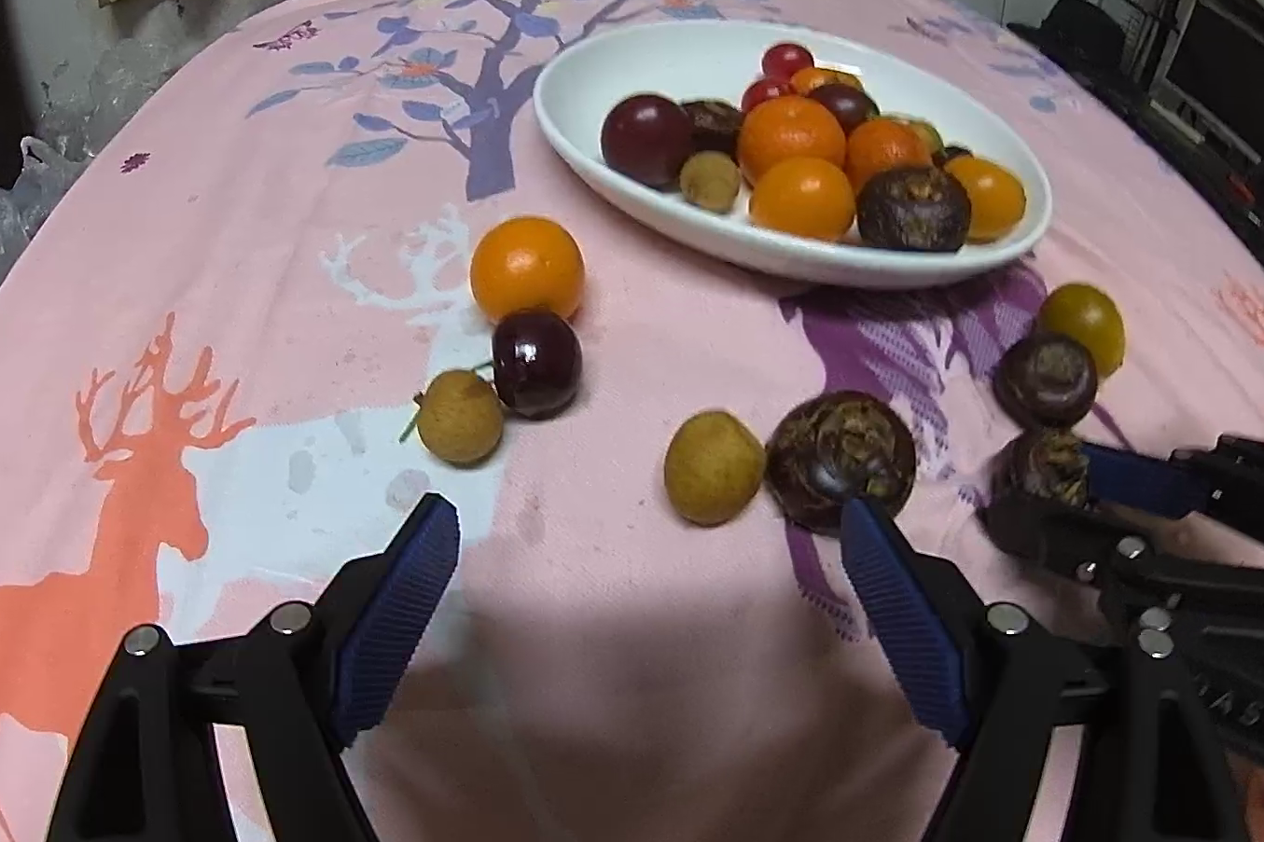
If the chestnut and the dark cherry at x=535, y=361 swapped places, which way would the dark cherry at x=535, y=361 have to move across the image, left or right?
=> right
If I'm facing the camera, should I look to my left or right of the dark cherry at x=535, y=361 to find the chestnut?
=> left
